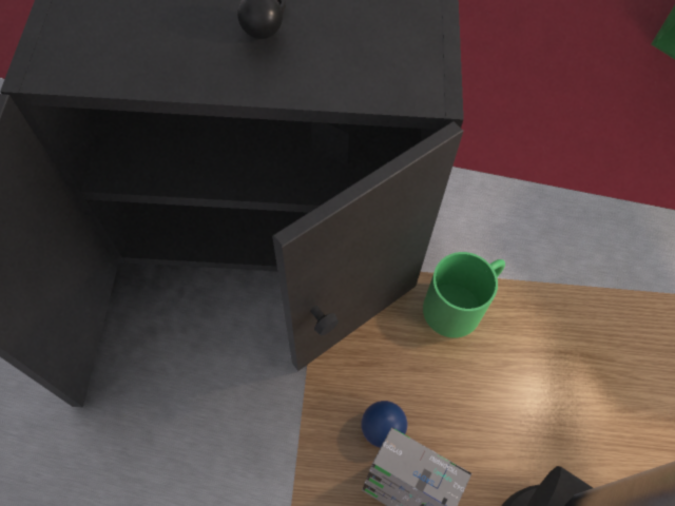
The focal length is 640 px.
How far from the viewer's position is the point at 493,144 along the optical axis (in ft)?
5.888

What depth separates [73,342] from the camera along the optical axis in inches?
30.50

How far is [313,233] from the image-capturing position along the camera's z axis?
1.802 ft

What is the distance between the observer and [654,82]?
191.1 cm

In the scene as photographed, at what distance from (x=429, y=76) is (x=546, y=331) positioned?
1.408 ft

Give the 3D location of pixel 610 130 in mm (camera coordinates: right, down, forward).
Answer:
(784, -353, 1826)

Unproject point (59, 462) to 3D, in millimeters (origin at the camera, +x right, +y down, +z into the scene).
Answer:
(-338, 255, 790)

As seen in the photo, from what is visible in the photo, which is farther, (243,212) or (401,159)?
(243,212)

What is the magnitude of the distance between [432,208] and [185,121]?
328mm

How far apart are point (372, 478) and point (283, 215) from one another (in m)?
0.410

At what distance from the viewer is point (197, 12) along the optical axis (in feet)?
2.130

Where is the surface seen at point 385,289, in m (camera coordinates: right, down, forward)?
(0.061, 0.046, 0.815)

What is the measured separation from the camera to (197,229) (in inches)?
36.24

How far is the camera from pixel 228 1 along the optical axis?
0.657 meters

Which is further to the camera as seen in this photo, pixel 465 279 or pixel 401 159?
pixel 465 279

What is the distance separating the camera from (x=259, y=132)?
2.597ft

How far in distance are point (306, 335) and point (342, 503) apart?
8.26 inches

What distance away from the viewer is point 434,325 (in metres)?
0.861

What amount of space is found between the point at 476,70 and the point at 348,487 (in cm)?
147.0

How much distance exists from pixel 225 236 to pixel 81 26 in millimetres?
354
